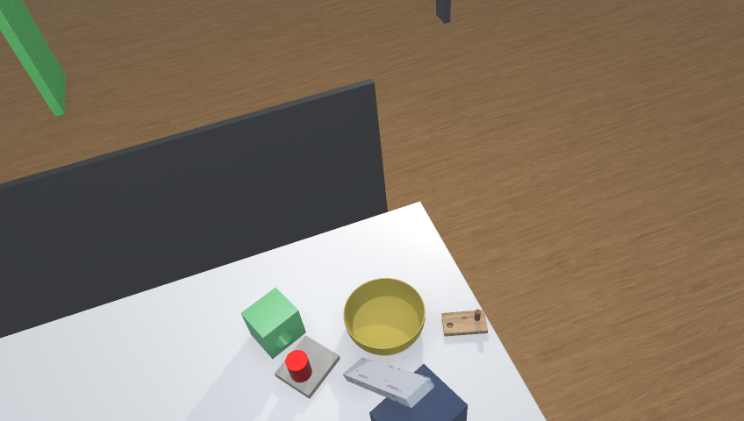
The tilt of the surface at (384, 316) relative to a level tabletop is 0 deg.
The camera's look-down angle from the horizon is 48 deg.
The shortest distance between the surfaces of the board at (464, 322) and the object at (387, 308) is 37 mm.
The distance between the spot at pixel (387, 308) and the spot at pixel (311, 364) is 180 mm.
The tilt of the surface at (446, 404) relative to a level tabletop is 0 deg.
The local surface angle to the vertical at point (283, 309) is 90 deg.
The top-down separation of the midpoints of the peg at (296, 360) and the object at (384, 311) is 178 mm.
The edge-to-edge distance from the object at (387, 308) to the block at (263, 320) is 77 mm.
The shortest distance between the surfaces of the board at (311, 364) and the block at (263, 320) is 11 mm.
